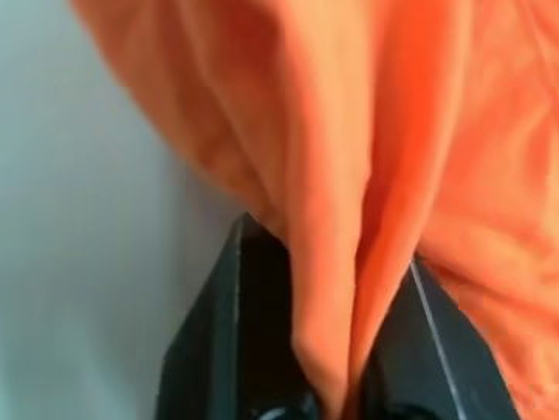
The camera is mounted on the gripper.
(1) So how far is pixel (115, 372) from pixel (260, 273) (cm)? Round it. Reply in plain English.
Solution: Best guess: 4 centimetres.
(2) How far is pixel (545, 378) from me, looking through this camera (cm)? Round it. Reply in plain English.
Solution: Its depth is about 10 centimetres.
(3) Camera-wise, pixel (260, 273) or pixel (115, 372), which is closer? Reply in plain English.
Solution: Pixel (260, 273).
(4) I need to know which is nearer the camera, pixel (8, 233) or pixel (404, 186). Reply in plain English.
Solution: Going with pixel (404, 186).
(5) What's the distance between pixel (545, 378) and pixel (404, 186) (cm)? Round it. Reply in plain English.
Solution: About 6 centimetres apart.
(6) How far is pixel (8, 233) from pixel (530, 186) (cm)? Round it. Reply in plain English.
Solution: I get 8 centimetres.
